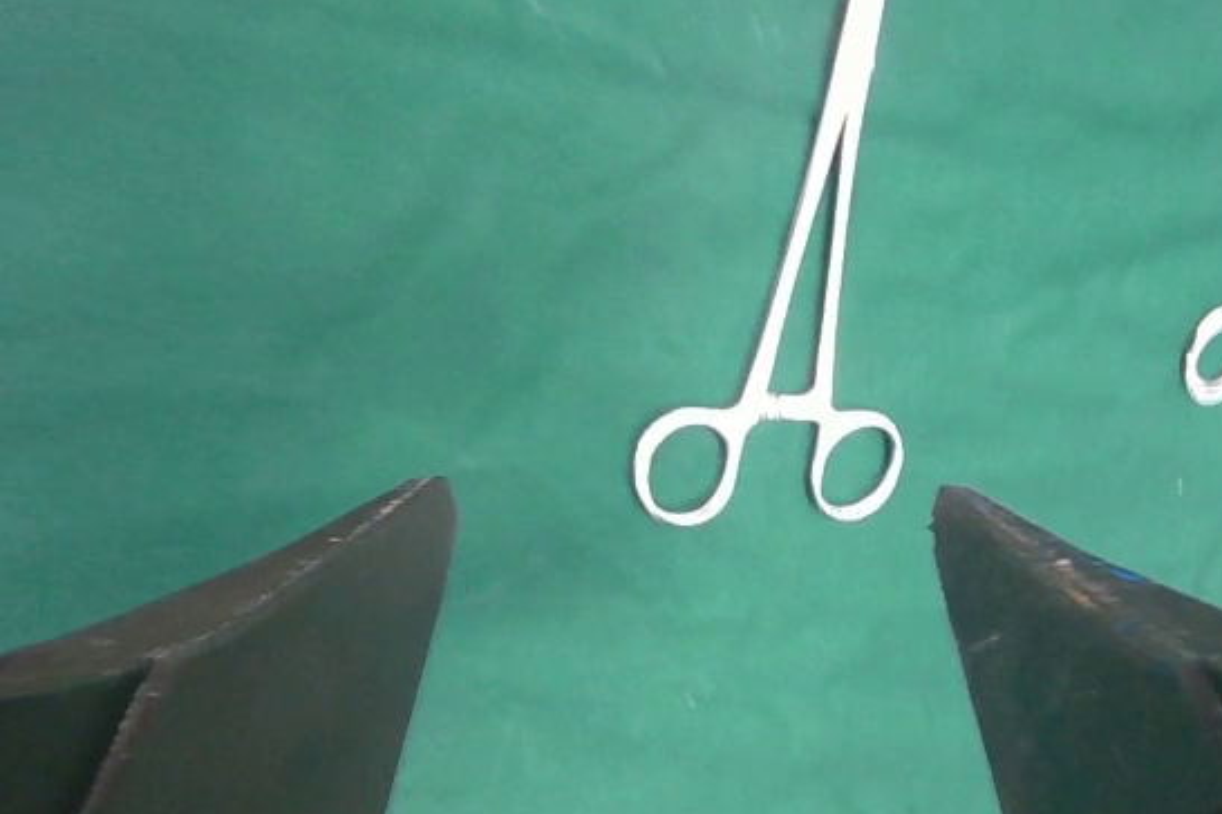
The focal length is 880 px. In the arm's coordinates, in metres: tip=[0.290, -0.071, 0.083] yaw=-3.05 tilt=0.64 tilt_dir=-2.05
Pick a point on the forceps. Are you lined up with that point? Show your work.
Forceps: pixel (844, 86)
Going straight down, the gripper lands at: (589, 382)
Offset right in the image ≈ 0.062 m
Offset up in the image ≈ 0.067 m
Image right, in the arm's axes = (cos(yaw), sin(yaw)) = (cos(-3.05), sin(-3.05)) = (-0.996, -0.091)
Image up, in the arm's axes = (-sin(yaw), cos(yaw)) = (0.091, -0.996)
Move = offset right × image right + offset up × image up = 0.062 × (-0.996, -0.091) + 0.067 × (0.091, -0.996) = (-0.056, -0.072) m
Goal = tip + move = (0.290, -0.071) + (-0.056, -0.072) = (0.234, -0.143) m
Distance to move = √((-0.056)² + (-0.072)²) = 0.091 m
Lined up (within 0.02 m)? 0.091 ≥ 0.02, so no
